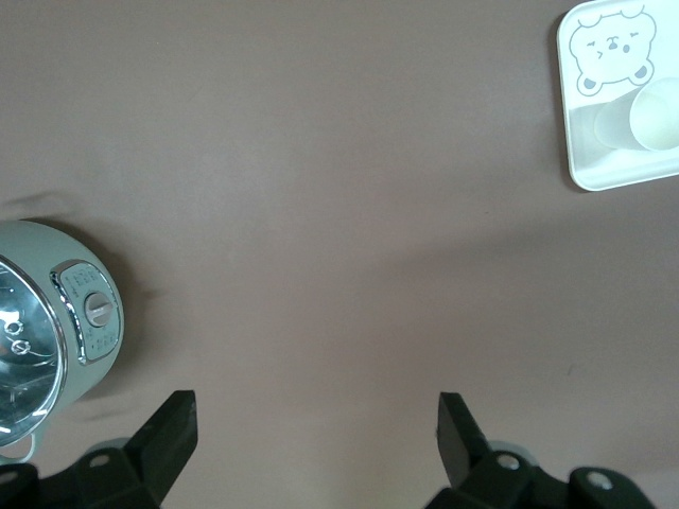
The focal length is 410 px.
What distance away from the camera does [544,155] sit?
0.521m

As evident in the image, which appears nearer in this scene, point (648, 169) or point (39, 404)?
point (39, 404)

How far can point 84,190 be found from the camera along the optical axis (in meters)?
0.530

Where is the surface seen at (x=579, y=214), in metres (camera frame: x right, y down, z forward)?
(0.310, -0.058, 0.534)

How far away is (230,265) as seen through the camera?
549mm

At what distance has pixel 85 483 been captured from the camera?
9.6cm

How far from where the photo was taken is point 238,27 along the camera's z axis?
0.493m

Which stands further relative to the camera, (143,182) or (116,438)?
(116,438)

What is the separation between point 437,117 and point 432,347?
30.5 cm

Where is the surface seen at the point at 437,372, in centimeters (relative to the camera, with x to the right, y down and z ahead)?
(13.3, 16.0, 57.6)

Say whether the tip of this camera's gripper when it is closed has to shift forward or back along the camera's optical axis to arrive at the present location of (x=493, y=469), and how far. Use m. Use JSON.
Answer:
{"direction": "back", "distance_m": 0.063}

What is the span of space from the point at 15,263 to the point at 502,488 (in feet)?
1.646

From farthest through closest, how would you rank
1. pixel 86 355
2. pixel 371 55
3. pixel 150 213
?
1. pixel 150 213
2. pixel 371 55
3. pixel 86 355

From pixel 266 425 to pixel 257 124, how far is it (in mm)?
418

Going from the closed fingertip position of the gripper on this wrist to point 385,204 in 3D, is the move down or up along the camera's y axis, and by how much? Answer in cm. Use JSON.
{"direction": "up", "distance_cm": 13.3}

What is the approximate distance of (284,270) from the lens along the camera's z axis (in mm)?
550

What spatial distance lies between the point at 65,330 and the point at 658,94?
0.744 m

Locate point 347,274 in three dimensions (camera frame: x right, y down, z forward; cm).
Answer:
(0.6, 2.0, 55.1)

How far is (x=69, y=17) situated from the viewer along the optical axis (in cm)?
49.1

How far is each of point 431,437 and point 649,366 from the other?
32.3 cm

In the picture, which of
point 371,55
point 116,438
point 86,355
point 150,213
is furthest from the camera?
point 116,438

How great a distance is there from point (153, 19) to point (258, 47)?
13.0 cm

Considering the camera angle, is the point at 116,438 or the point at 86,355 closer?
the point at 86,355

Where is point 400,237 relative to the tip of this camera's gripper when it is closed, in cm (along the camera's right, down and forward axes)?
(8.6, -9.1, 37.7)

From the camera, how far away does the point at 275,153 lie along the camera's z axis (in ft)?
1.710

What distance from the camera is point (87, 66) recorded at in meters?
0.501

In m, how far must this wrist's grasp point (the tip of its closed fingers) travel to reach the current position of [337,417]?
0.457
